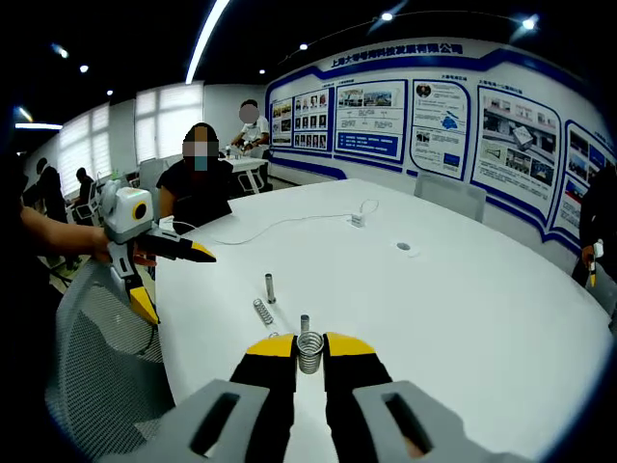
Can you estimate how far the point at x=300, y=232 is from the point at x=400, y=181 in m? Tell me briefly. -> I'd say 2.04 m.
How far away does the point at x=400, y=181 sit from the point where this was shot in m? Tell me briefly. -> Close to 2.18 m.
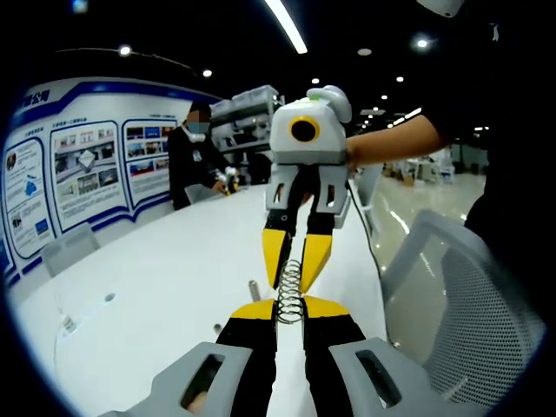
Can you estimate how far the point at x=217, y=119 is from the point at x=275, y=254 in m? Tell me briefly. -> I'd say 2.94 m.
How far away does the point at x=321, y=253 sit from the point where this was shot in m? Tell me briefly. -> Close to 0.13 m.
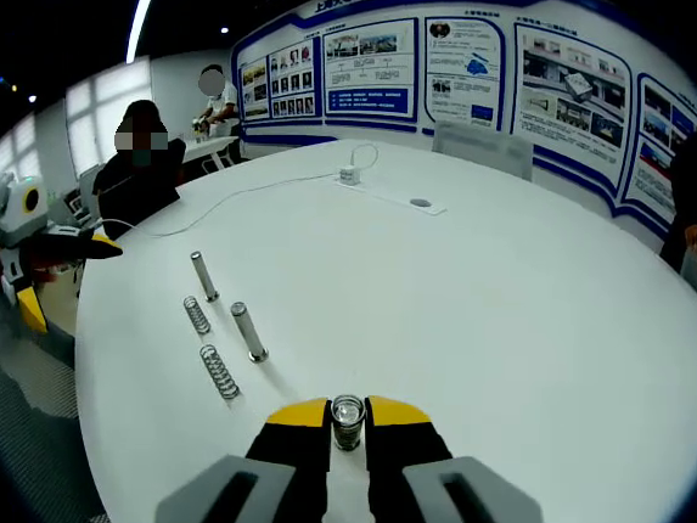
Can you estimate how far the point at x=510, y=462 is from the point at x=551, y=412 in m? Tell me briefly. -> I'd say 0.06 m.
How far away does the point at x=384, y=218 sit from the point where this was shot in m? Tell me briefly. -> Close to 0.40 m.
